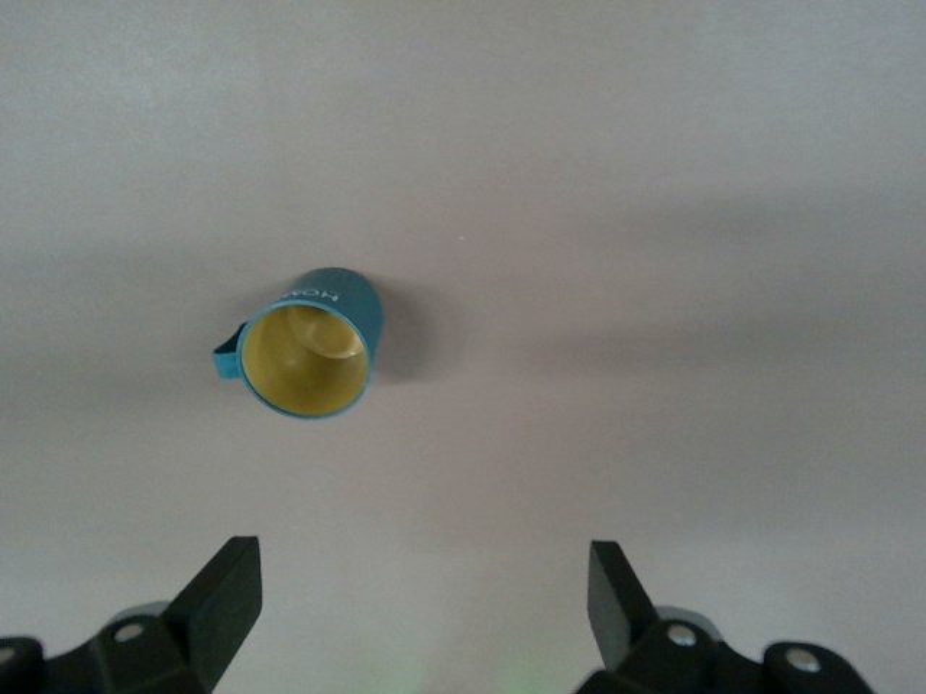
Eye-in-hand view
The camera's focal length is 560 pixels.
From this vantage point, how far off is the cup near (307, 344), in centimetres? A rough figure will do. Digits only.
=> 44
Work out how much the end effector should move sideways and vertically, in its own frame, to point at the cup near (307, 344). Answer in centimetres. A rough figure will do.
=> 11 to the left, then 3 up
